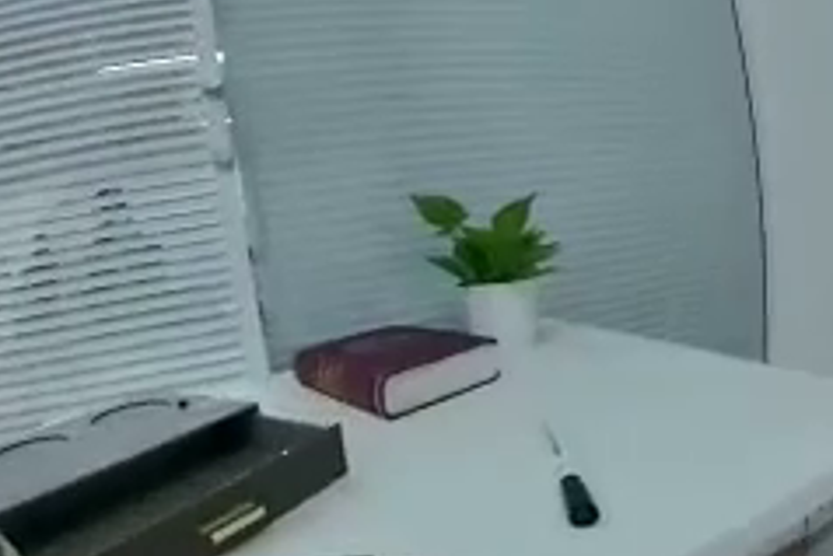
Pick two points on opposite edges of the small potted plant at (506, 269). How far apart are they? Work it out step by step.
Actual size ≈ 14.7 cm
Endpoints: (439, 269), (551, 269)
Size in the image = 551 − 439 = 112 px
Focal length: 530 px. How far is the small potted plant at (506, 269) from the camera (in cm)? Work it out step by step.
Distance = focal length × actual size ÷ size in the image = 530 × 14.7 ÷ 112 = 69.6 cm
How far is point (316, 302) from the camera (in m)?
0.794
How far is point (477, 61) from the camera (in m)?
0.829
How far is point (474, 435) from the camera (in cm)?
44.4
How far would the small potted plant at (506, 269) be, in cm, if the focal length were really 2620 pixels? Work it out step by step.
Distance = focal length × actual size ÷ size in the image = 2620 × 14.7 ÷ 112 = 343.9 cm
